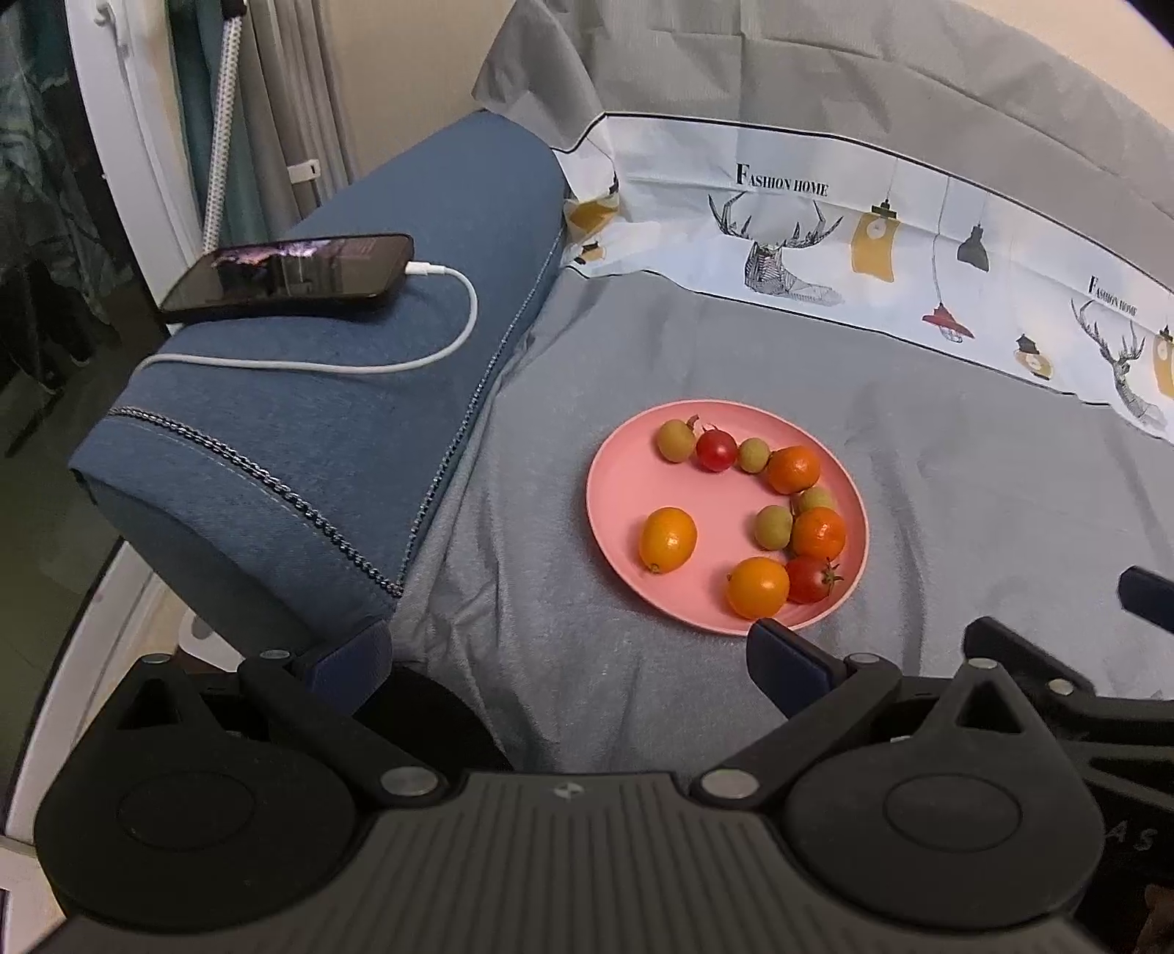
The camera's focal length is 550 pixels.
how wide the yellow-brown round fruit @ column 670, row 531 is (millimeters)? Roughly is fine.
=> ~33 mm
Which would the camera see as farther away: the blue armrest or the yellow-brown round fruit @ column 670, row 531?
=> The yellow-brown round fruit
